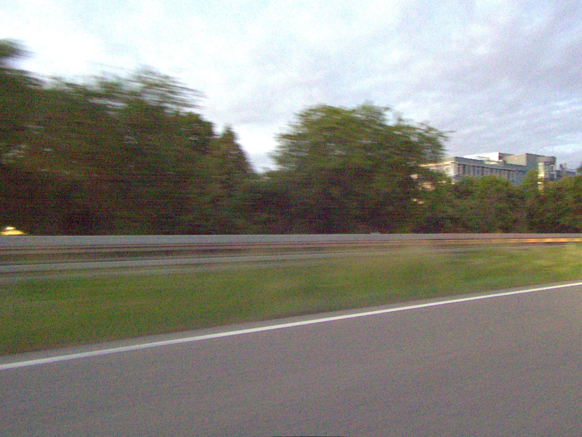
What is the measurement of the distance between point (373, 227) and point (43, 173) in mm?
20908

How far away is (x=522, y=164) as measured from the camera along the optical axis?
7379 centimetres

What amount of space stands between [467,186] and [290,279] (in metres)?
55.8

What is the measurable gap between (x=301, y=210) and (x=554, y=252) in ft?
49.5

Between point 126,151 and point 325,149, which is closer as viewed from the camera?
point 126,151

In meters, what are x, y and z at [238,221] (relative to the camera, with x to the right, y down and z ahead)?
(-3.19, 0.19, 21.99)

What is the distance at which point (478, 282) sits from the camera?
797 centimetres

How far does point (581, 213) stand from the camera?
148ft

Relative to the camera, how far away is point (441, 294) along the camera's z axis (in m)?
7.14

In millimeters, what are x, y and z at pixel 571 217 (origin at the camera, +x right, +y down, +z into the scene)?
(39073, -121, 47875)

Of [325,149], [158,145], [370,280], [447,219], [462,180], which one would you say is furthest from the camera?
[462,180]

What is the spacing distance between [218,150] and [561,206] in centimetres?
5804

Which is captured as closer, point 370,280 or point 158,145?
point 370,280

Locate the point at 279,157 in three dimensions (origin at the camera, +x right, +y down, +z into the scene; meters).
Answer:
(-0.88, -4.61, 28.40)

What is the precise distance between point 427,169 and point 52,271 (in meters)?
25.6

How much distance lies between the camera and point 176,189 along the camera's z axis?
19.3 meters

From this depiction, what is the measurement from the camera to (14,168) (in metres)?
16.4

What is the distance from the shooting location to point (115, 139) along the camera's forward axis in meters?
16.7

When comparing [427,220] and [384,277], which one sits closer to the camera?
[384,277]

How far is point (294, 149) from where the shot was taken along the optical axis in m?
24.4

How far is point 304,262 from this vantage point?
26.5 ft

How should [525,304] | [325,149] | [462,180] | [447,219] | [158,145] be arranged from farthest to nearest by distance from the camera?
[462,180], [447,219], [325,149], [158,145], [525,304]

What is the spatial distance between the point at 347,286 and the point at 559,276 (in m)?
6.44
